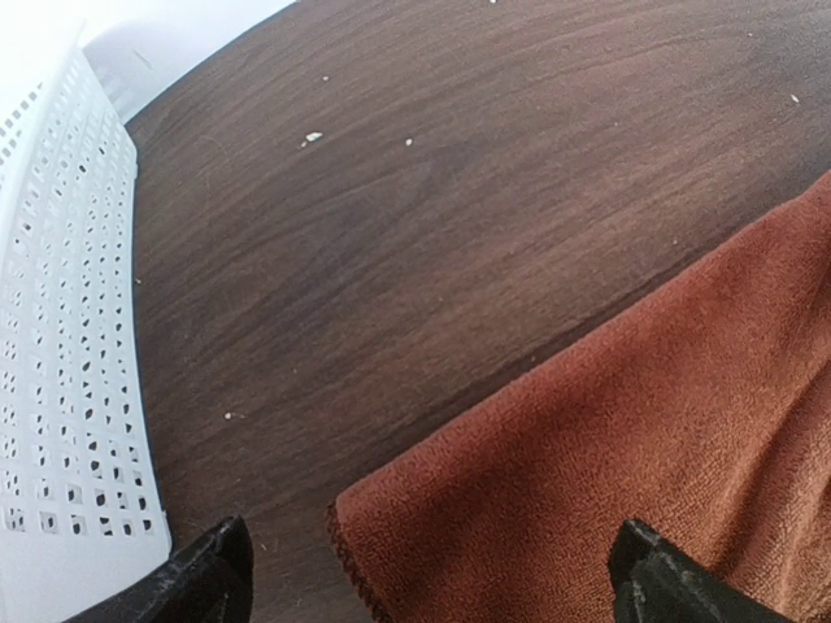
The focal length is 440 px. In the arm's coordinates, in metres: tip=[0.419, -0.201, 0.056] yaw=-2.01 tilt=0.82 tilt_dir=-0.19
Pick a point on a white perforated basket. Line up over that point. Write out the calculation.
White perforated basket: at (85, 532)
Spot straight below the gripper: (457, 536)
Error right in the picture ≈ -0.111 m
Error up in the picture ≈ -0.011 m
Picture right, in the arm's axes = (cos(yaw), sin(yaw)) = (cos(-2.01), sin(-2.01)) = (-0.425, -0.905)
Picture up, in the arm's axes = (-sin(yaw), cos(yaw)) = (0.905, -0.425)
Move = error right × picture right + error up × picture up = -0.111 × (-0.425, -0.905) + (-0.011) × (0.905, -0.425) = (0.037, 0.105) m
Goal = tip + move = (0.419, -0.201) + (0.037, 0.105) = (0.456, -0.096) m
Distance to move = √(0.037² + 0.105²) = 0.111 m
Lined up before the move (within 0.02 m)? 0.111 ≥ 0.02, so no
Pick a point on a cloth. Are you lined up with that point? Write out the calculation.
Cloth: at (682, 418)
Spot straight below the gripper: (457, 536)
Error right in the picture ≈ 0.071 m
Error up in the picture ≈ 0.032 m
Picture right, in the arm's axes = (cos(yaw), sin(yaw)) = (cos(-2.01), sin(-2.01)) = (-0.425, -0.905)
Picture up, in the arm's axes = (-sin(yaw), cos(yaw)) = (0.905, -0.425)
Move = error right × picture right + error up × picture up = 0.071 × (-0.425, -0.905) + 0.032 × (0.905, -0.425) = (-0.001, -0.078) m
Goal = tip + move = (0.419, -0.201) + (-0.001, -0.078) = (0.418, -0.279) m
Distance to move = √((-0.001)² + (-0.078)²) = 0.078 m
Lined up (within 0.02 m)? 0.078 ≥ 0.02, so no
